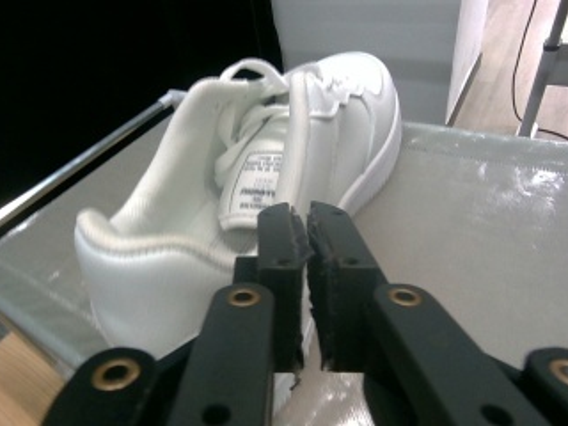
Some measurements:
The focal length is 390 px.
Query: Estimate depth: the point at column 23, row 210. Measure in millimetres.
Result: 309 mm
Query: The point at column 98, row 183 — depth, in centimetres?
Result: 32.0 cm
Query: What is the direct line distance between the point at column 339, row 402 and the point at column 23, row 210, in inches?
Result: 11.5 in
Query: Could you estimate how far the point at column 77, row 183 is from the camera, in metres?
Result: 0.332 m
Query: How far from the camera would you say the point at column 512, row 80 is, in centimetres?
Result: 194.3 cm
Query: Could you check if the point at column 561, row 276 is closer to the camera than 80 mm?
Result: no
